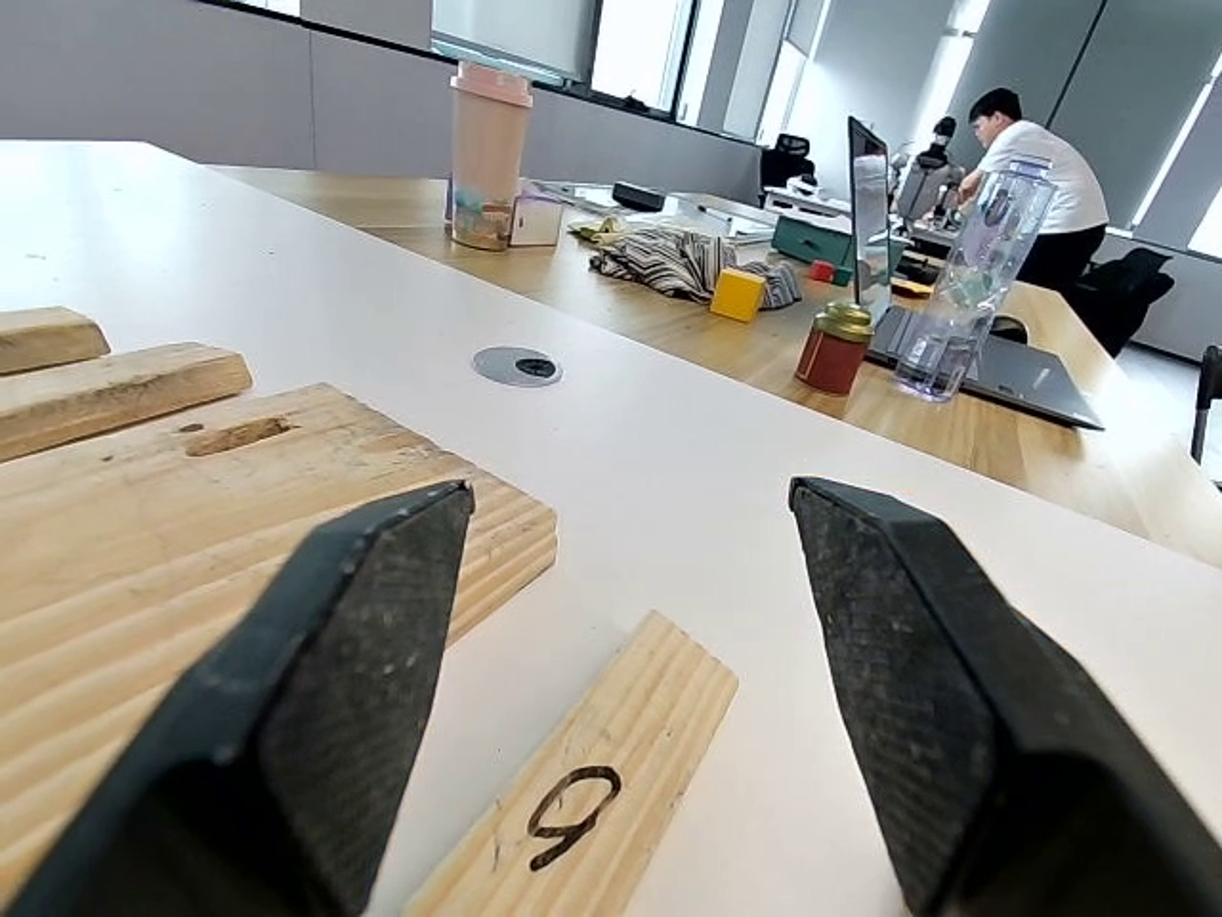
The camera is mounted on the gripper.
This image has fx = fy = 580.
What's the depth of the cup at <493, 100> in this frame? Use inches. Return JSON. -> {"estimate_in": 23.7}
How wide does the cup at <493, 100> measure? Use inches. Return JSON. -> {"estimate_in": 2.9}
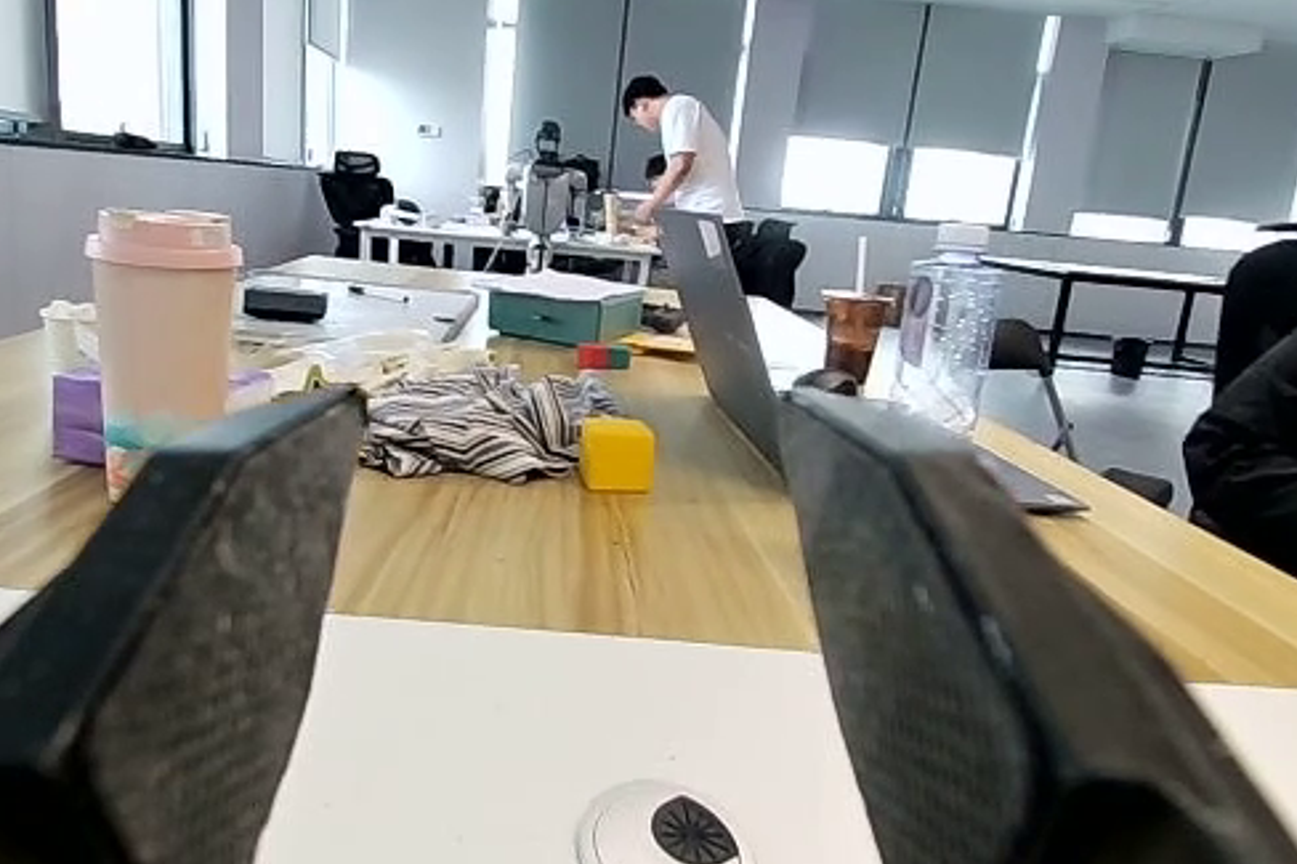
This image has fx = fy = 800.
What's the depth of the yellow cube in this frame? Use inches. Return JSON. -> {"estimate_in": 22.3}
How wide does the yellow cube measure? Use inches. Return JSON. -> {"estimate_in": 2.0}
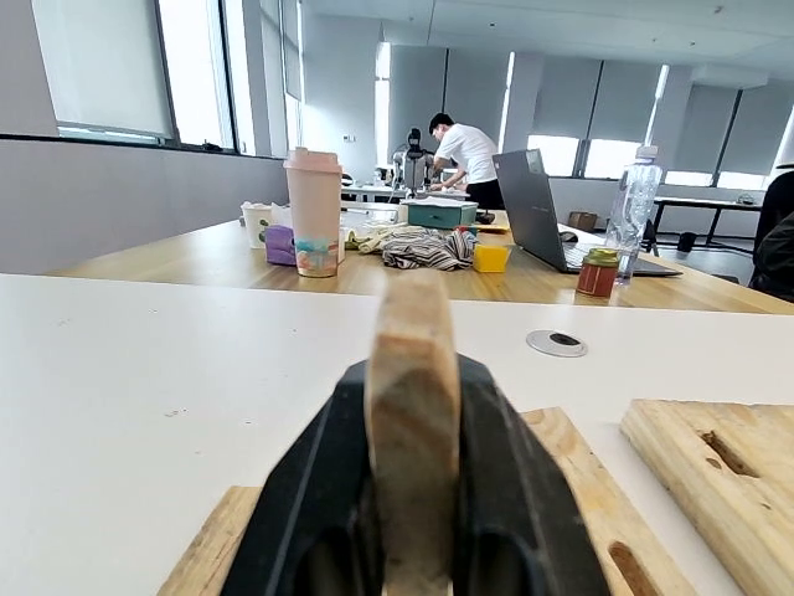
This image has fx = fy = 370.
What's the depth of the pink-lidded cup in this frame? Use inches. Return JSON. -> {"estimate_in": 19.9}
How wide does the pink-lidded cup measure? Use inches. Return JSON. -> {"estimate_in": 2.6}
